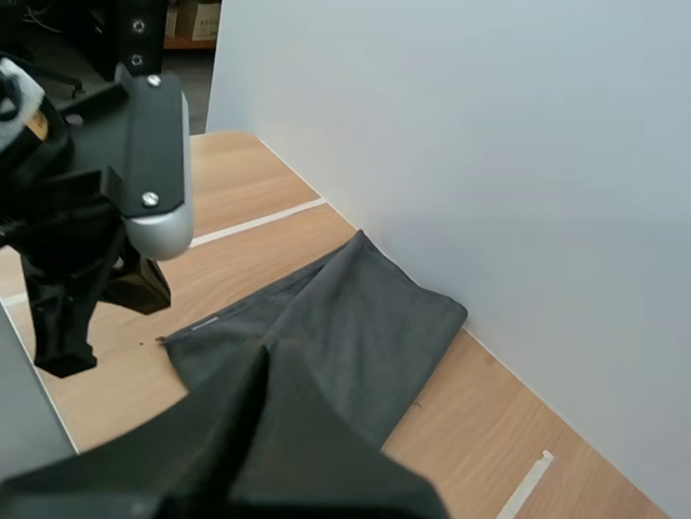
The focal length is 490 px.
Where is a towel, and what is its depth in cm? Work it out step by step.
Pixel: (355, 318)
Opposite edges: (252, 294), (409, 407)
Size in the image = √((409 − 252)² + (407 − 294)²) = 193 px
Real size ≈ 21.3 cm
Depth = focal length × real size / size in the image = 490 × 21.3 / 193 = 54.1 cm
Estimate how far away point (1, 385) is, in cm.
43.0
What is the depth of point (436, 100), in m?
0.57
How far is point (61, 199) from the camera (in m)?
0.21
